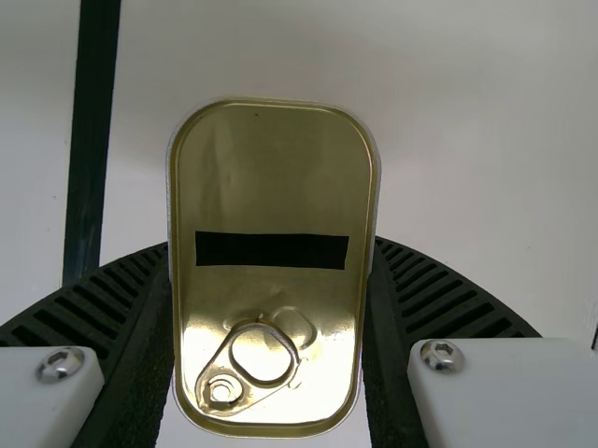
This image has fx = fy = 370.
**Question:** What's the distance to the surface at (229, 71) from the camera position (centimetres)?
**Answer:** 18.6 cm

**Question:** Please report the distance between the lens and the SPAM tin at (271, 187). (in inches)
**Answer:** 3.7 in

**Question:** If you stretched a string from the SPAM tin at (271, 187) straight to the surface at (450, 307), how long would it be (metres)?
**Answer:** 0.052 m

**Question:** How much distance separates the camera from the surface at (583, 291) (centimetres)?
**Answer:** 22.4 cm

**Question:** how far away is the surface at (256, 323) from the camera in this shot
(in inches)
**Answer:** 3.9 in

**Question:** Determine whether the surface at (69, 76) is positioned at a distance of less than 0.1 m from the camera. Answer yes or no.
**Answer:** No

